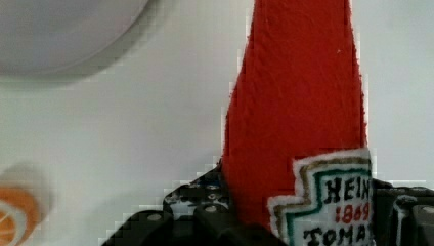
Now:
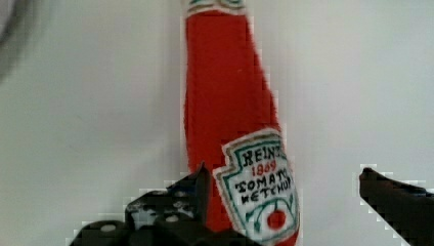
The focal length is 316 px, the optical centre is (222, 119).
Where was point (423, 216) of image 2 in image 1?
on the gripper
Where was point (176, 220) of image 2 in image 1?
on the gripper
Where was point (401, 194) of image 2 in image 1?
on the gripper
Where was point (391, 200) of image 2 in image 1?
on the gripper
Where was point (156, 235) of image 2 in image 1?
on the gripper
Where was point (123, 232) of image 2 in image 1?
on the gripper
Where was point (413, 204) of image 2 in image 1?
on the gripper
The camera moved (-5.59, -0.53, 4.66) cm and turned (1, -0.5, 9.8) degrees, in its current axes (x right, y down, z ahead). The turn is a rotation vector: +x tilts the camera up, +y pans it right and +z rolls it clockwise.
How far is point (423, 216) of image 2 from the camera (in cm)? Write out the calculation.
Same point in image 1: it moves with the camera, so can't triangulate
Depth by eye ≈ 11.9 cm
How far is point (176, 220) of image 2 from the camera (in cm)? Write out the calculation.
Same point in image 1: it moves with the camera, so can't triangulate
Depth by eye ≈ 10.0 cm
